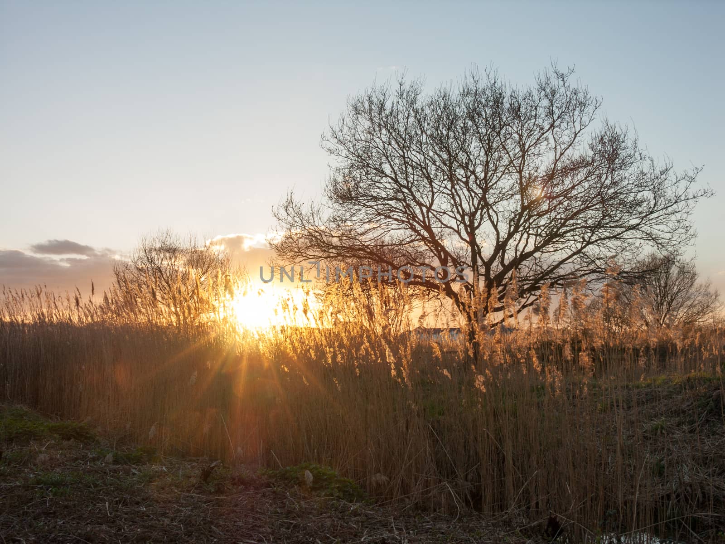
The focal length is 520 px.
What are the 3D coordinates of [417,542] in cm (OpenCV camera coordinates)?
(29, 144, 278)

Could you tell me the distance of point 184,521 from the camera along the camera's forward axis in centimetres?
282

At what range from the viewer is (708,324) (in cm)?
1052

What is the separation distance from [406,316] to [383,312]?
27 cm

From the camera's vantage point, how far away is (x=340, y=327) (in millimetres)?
5750

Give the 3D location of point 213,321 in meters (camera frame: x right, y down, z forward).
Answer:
(-2.31, 0.77, 8.09)

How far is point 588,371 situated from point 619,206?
9.18 meters

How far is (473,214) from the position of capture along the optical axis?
1205 cm

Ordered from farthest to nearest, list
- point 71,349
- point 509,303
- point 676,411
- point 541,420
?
point 71,349 → point 676,411 → point 541,420 → point 509,303

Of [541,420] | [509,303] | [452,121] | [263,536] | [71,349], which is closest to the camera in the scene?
[263,536]

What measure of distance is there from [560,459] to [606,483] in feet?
1.34

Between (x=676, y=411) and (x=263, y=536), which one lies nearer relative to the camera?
(x=263, y=536)

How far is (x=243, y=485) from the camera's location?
3.48 metres

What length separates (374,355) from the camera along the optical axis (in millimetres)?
5074

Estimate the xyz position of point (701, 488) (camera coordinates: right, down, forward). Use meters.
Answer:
(2.66, 1.70, 4.09)

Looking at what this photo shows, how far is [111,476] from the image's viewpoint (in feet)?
11.4

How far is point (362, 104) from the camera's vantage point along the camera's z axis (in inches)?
505

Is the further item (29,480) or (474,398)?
(474,398)

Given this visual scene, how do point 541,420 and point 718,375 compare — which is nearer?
point 541,420

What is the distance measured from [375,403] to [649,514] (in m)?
2.09

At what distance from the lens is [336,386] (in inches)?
199

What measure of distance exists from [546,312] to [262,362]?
4105 mm

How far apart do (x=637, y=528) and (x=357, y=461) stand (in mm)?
2004
